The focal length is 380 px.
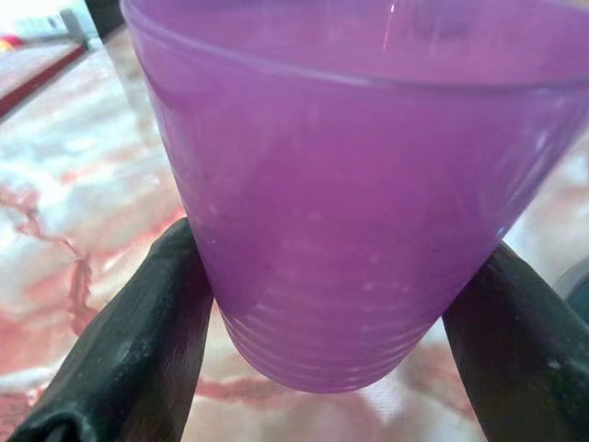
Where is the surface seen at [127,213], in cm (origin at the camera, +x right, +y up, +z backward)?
(-11.3, 0.3, -24.8)

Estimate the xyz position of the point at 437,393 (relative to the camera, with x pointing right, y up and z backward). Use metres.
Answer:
(0.053, -0.065, -0.137)

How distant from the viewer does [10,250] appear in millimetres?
230

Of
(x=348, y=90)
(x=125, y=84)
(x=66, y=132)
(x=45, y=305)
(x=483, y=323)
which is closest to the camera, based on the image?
(x=348, y=90)

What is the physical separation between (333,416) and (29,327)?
6.14 inches

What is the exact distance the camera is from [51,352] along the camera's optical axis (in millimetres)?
172

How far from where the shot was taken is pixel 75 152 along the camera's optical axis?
0.33m

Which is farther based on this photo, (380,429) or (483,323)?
(380,429)

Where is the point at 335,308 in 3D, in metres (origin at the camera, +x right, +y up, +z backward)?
(0.007, -0.015, -0.062)

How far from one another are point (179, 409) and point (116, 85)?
0.49 metres

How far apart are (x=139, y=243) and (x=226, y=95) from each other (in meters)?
0.20

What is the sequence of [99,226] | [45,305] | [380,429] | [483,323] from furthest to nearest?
[99,226], [45,305], [380,429], [483,323]

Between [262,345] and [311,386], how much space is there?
0.76 inches

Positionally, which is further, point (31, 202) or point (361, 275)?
point (31, 202)

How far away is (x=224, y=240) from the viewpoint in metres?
0.06

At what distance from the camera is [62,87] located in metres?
0.48

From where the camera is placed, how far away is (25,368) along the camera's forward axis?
0.17 metres

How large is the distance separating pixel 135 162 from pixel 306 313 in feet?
0.91

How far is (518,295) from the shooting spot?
0.06 m

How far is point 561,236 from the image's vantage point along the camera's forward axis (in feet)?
0.63

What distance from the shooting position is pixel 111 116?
38.4 cm

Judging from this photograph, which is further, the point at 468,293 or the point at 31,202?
the point at 31,202
